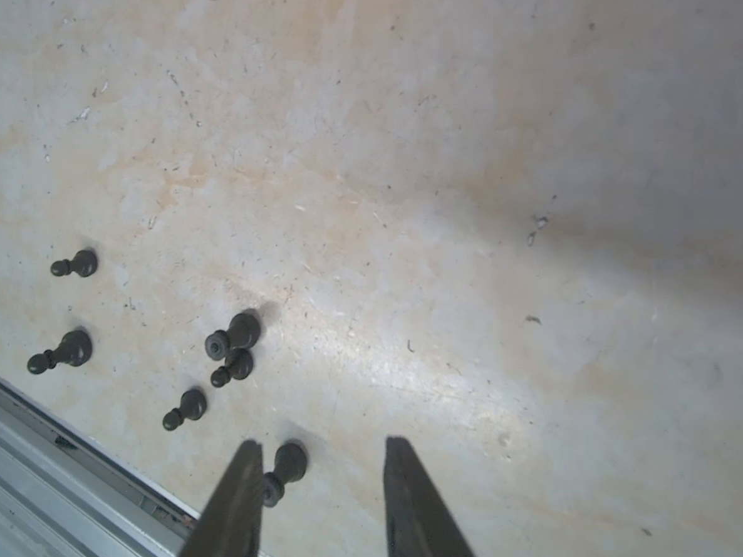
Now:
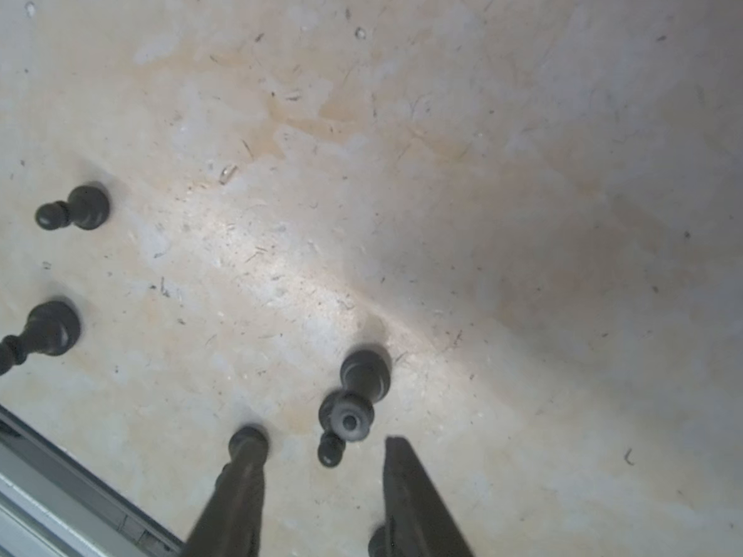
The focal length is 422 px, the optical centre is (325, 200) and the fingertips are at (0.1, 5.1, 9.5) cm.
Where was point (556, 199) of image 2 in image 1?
[316, 186]
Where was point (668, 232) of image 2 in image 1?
[379, 188]
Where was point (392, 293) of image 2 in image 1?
[249, 271]
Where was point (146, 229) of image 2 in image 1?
[117, 268]
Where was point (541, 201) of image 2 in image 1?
[309, 190]
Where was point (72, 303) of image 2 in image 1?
[85, 329]
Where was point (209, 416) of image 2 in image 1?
[170, 388]
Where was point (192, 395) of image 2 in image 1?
[157, 375]
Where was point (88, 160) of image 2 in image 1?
[83, 235]
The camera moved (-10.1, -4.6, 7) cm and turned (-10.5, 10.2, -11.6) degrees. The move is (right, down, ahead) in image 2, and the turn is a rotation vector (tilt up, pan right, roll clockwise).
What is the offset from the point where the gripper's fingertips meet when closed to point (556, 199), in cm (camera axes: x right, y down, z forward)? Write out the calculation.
Match in image 1: (316, 186)
Lens distortion: small
Corrected for the turn = (316, 186) rotated by (10.5, -10.2, 11.6) degrees = (250, 97)
Shift in x = 250 - 556 = -306 px
Pixels from centre = 250 - 325 = -75 px
Depth = (focal length * move right - pixels from centre * move ahead) / shift = (422 * (-10.1) - (-75) * 7) / (-306) = (-4262.2 - (-525)) / (-306) = -3737.2 / (-306) = 12.2 cm
Right of the camera = (x - centre x) * depth / focal length = (556 - 325) * 12.2 / 422 = 6.7 cm
Down from the camera = (y - centre y) * depth / focal length = (199 - 200) * 12.2 / 422 = 0.0 cm
From the fingertips = (right, down, depth) - fingertips = (6.7, 0.0, 12.2) - (0.1, 5.1, 9.5) = (6.6, -5.1, 2.7) cm
Is that point where the fingertips would close? no
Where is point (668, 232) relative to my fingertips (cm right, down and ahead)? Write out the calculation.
Match in image 1: (379, 188)
Lens distortion: small
Corrected for the turn = (379, 188) rotated by (10.5, -10.2, 11.6) degrees = (313, 114)
Shift in x = 313 - 668 = -355 px
Pixels from centre = 313 - 325 = -12 px
Depth = (focal length * move right - pixels from centre * move ahead) / shift = (422 * (-10.1) - (-12) * 7) / (-355) = (-4262.2 - (-84)) / (-355) = -4178.2 / (-355) = 11.8 cm
Right of the camera = (x - centre x) * depth / focal length = (668 - 325) * 11.8 / 422 = 9.6 cm
Down from the camera = (y - centre y) * depth / focal length = (232 - 200) * 11.8 / 422 = 0.9 cm
From the fingertips = (right, down, depth) - fingertips = (9.6, 0.9, 11.8) - (0.1, 5.1, 9.5) = (9.5, -4.2, 2.3) cm
Is that point where the fingertips would close? no
